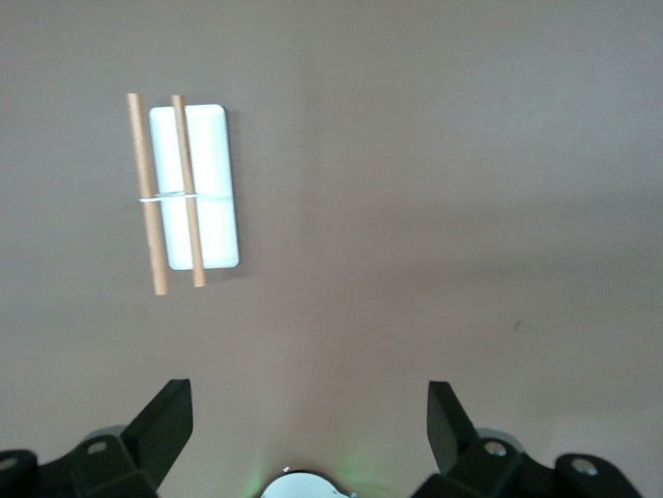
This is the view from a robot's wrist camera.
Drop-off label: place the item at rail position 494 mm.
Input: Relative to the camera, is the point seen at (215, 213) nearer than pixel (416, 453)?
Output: Yes.
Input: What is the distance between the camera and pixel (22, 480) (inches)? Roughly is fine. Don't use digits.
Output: Four inches.
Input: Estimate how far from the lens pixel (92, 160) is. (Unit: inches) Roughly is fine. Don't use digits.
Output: Twenty-three inches.
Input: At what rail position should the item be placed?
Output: The item should be placed at rail position 494 mm.
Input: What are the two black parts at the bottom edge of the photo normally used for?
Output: Gripping and picking things up
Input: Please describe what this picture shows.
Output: Two wooden sticks and a thin white band lie across a pale rounded rectangular object on a plain greyish surface, with black gripper fingers at the bottom.
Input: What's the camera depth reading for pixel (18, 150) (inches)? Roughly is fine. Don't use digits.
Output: Twenty-three inches.
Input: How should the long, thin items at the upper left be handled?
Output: Gently, without bending them
